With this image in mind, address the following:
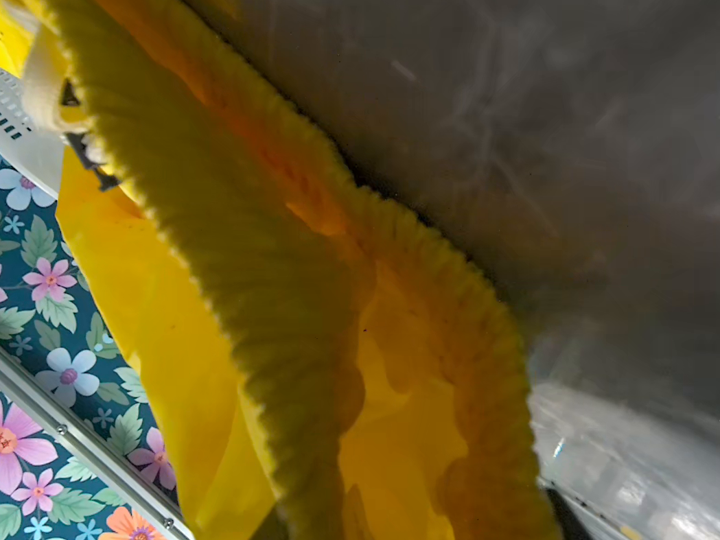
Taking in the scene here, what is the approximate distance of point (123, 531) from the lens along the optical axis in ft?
2.644

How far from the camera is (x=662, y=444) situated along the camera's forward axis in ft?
0.275

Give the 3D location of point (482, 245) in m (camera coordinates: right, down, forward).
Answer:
(0.022, -0.004, 0.078)

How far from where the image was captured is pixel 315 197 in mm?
94

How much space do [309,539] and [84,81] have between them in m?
0.077

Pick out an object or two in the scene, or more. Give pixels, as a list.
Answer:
- ribbed waistband (298,315)

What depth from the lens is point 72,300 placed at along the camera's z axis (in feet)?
2.680

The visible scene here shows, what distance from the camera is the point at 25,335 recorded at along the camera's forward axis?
2.636 ft

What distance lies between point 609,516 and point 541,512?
0.474ft

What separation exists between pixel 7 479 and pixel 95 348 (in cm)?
20.8

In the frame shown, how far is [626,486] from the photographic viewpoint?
0.423ft

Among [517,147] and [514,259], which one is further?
[514,259]

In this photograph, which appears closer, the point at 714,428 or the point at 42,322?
the point at 714,428

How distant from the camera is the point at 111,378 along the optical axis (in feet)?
2.685

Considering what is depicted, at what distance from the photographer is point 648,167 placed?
0.122ft

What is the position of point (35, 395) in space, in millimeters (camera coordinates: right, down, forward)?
(-484, 176, 775)

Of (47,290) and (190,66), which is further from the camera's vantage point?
(47,290)

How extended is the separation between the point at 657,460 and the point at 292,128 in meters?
0.099
